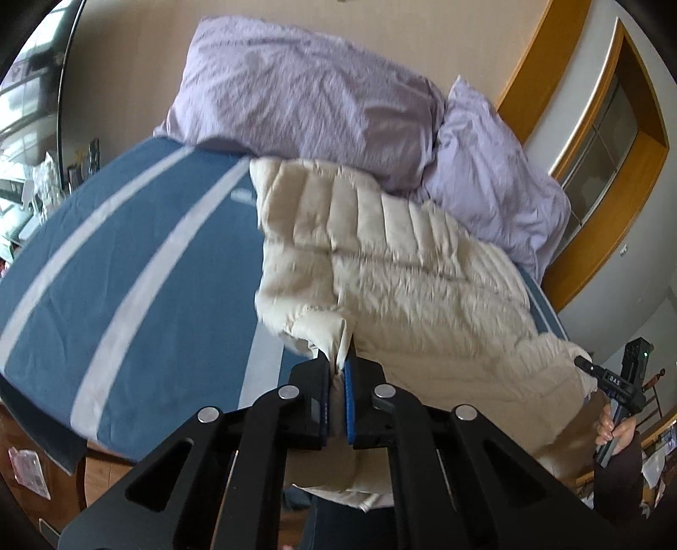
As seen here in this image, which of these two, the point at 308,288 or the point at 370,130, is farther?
the point at 370,130

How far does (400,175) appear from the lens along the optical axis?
1.935 feet

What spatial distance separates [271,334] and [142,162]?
1.265 ft

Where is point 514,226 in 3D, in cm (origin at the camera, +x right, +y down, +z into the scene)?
(55.8, -15.8, 67.9)

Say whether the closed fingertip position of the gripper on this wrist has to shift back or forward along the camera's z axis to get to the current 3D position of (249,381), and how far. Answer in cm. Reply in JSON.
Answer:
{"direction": "forward", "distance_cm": 5.8}

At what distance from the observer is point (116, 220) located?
0.755 ft

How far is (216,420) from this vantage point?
0.061m

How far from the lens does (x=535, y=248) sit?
703 millimetres

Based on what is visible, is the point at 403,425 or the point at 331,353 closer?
the point at 403,425

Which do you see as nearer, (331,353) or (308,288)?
(331,353)

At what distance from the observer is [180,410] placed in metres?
0.149

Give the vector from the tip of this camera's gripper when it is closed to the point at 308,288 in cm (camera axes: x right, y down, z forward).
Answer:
(-2.9, -2.2, 12.0)

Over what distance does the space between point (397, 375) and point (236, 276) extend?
0.185 metres

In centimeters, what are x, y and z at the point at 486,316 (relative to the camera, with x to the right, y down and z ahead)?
(22.0, 6.1, 34.1)

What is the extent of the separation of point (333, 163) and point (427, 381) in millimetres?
462

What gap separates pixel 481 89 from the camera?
543 millimetres

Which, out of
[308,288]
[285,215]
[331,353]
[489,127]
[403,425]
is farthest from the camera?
[489,127]

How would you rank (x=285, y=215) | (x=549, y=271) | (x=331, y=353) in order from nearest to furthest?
(x=331, y=353) → (x=285, y=215) → (x=549, y=271)

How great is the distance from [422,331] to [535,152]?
904mm

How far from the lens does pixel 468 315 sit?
0.328 meters

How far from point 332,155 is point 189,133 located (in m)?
0.307

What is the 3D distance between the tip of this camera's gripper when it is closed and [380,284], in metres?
0.178

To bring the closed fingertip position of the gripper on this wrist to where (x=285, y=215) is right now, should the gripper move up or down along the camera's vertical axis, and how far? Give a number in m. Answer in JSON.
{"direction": "up", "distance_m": 0.109}

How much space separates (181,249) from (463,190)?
25.09 inches

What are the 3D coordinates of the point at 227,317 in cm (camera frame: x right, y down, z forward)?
(-10.1, 3.8, 22.2)

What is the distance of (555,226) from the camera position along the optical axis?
65.8 centimetres

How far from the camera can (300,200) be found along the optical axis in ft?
1.135
